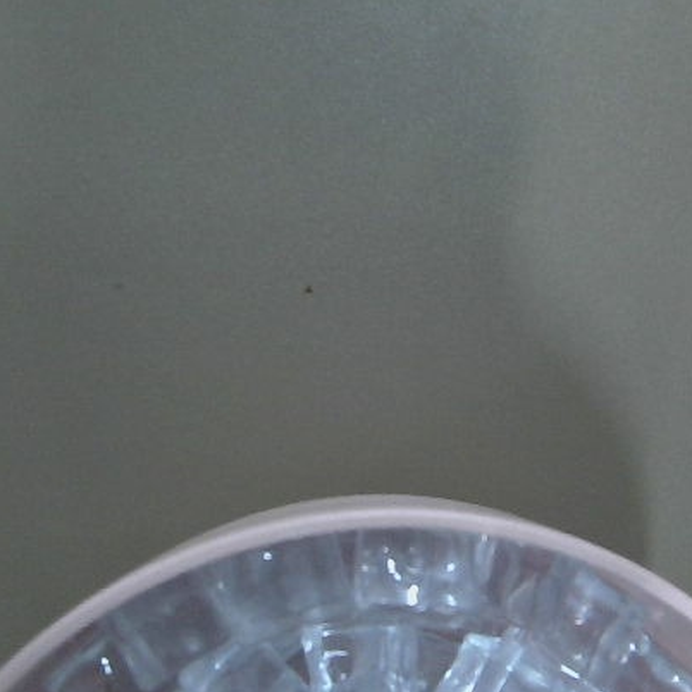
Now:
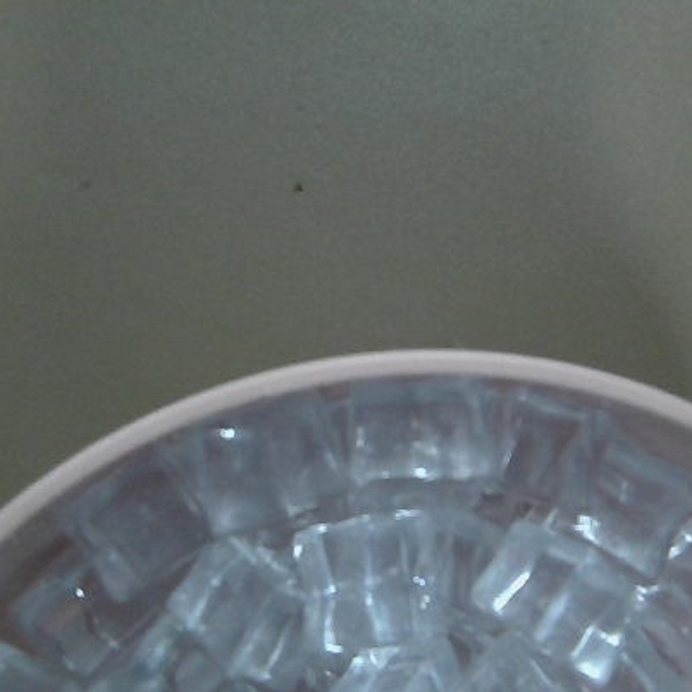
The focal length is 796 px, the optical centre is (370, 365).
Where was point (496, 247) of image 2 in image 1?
[483, 342]
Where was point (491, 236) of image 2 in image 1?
[479, 333]
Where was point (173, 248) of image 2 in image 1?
[195, 341]
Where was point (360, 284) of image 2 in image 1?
[362, 375]
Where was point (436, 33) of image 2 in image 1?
[432, 156]
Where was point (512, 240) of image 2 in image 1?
[497, 336]
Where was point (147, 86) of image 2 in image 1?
[175, 200]
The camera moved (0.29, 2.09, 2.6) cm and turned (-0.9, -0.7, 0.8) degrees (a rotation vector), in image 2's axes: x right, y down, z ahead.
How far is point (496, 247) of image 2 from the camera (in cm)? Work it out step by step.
In image 1: (483, 342)
Lens distortion: small
Without the rotation = (483, 342) rotated by (0.9, 0.7, -0.8) degrees = (493, 328)
Disparity in y = 328 - 247 = 81 px
Pixels from centre = 328 - 365 = -37 px
Depth = (focal length × move down - pixels from centre × move ahead) / disparity = (796 × 2.09 - (-37) × 2.6) / 81 = (1663.64 - (-96.2)) / 81 = 1759.84 / 81 = 21.7 cm
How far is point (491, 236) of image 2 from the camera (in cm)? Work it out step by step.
In image 1: (479, 333)
Lens distortion: small
Without the rotation = (479, 333) rotated by (0.9, 0.7, -0.8) degrees = (488, 319)
Disparity in y = 319 - 236 = 83 px
Pixels from centre = 319 - 365 = -46 px
Depth = (focal length × move down - pixels from centre × move ahead) / disparity = (796 × 2.09 - (-46) × 2.6) / 83 = (1663.64 - (-119.6)) / 83 = 1783.24 / 83 = 21.5 cm
